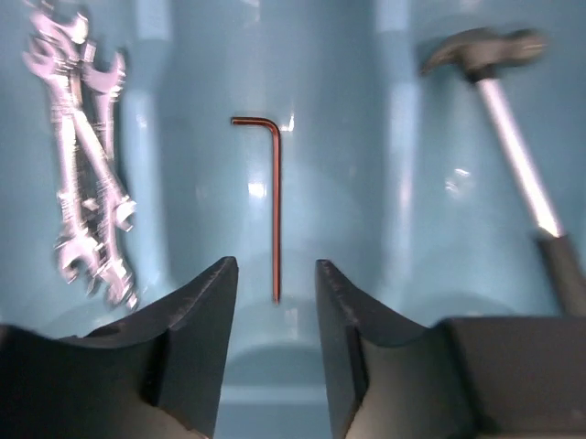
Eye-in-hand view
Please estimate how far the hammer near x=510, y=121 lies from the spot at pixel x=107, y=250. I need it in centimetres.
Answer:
25.8 centimetres
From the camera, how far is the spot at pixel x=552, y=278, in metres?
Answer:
0.172 metres
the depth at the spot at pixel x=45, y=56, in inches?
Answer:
8.4 inches
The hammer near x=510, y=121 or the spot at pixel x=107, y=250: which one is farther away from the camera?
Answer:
The spot at pixel x=107, y=250
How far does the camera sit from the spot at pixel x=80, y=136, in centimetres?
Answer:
22.1 centimetres
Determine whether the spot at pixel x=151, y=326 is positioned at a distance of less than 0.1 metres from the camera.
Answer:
Yep
